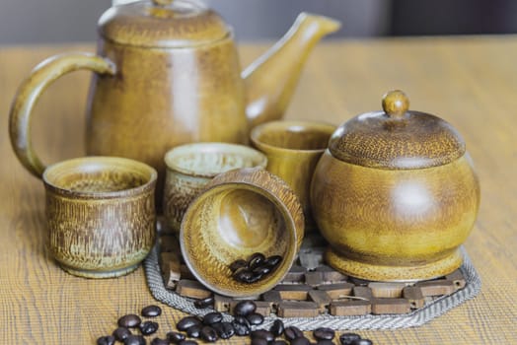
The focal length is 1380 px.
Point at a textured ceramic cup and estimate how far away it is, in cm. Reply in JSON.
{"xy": [241, 229], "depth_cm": 80.4}
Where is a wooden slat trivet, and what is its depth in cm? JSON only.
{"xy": [314, 287], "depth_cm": 77.3}
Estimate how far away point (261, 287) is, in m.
0.753
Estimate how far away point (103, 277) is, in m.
0.787
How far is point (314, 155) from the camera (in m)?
0.818
